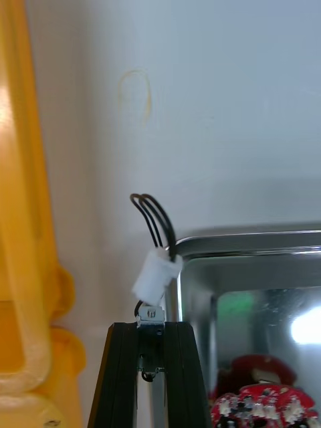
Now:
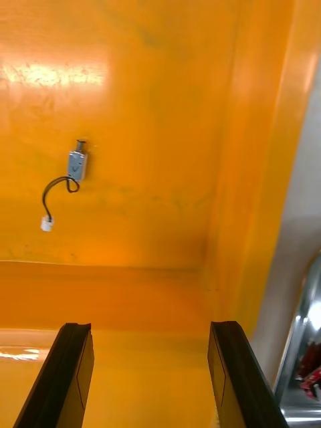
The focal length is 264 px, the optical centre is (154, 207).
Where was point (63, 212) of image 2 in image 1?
out of view
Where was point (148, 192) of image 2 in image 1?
out of view
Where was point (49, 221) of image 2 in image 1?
out of view
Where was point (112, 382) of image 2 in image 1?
out of view
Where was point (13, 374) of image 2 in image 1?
out of view
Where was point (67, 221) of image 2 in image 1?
out of view
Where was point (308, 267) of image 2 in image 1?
[170, 288]
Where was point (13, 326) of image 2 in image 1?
out of view
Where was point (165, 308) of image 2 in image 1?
out of view
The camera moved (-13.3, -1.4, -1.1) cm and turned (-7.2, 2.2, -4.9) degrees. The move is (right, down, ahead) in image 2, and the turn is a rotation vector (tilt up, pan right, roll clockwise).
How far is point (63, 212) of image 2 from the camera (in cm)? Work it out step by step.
Same point in image 1: out of view, so can't triangulate
Depth by eye ≈ 20.3 cm
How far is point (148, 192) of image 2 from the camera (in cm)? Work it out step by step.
Same point in image 1: out of view, so can't triangulate
Depth by eye ≈ 19.8 cm
